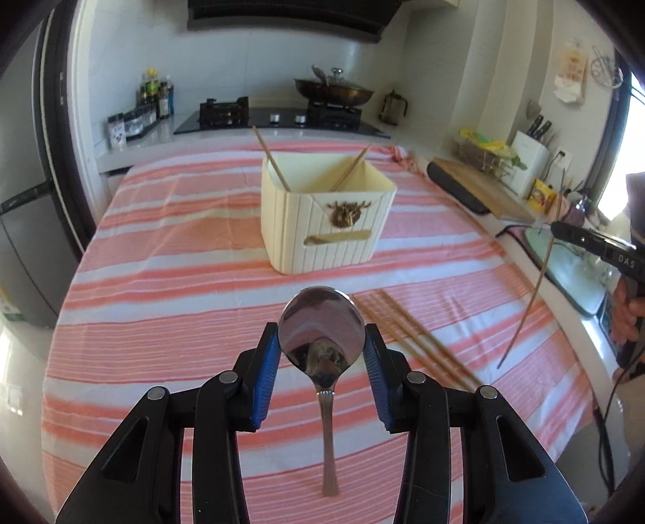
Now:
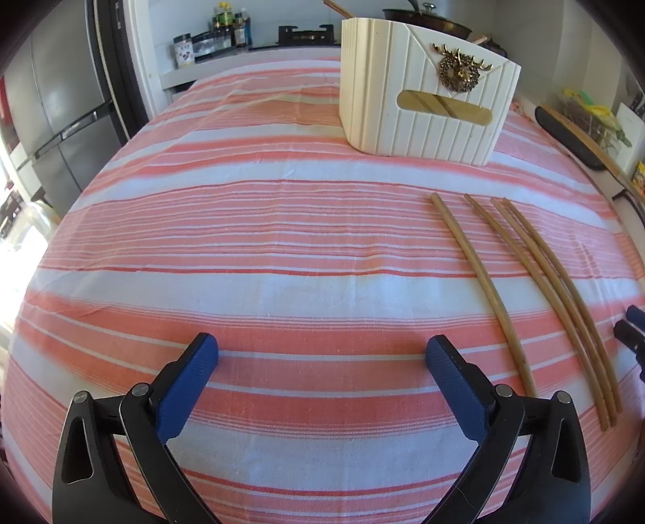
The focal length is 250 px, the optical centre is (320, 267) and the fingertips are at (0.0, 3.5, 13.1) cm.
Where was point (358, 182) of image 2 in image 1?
[284, 304]
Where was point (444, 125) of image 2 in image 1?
[336, 247]
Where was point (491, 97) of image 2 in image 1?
[370, 221]
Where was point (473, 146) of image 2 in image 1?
[359, 252]
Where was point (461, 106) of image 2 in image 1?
[348, 234]
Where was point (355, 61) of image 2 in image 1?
[273, 215]
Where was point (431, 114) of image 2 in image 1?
[327, 244]
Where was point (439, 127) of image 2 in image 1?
[333, 249]
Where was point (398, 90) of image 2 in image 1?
[304, 238]
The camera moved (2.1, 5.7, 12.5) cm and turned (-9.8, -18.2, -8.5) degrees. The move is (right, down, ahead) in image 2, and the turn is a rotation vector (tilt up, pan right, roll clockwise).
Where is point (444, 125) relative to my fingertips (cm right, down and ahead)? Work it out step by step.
Same point in image 1: (336, 247)
Lens distortion: too large to triangulate
Depth by eye ≈ 17.3 cm
Right of the camera ≈ 10.9 cm
Down from the camera ≈ -12.4 cm
Offset = (right, down, depth) - fingertips = (10.9, -12.4, 17.3) - (0.0, 3.5, 13.1) = (10.9, -15.9, 4.2) cm
Is that point where the fingertips would close? no
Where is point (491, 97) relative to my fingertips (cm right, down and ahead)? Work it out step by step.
Same point in image 1: (370, 221)
Lens distortion: too large to triangulate
Depth by eye ≈ 14.1 cm
Right of the camera ≈ 15.0 cm
Down from the camera ≈ -14.9 cm
Offset = (right, down, depth) - fingertips = (15.0, -14.9, 14.1) - (0.0, 3.5, 13.1) = (15.0, -18.4, 1.0) cm
Is that point where the fingertips would close? no
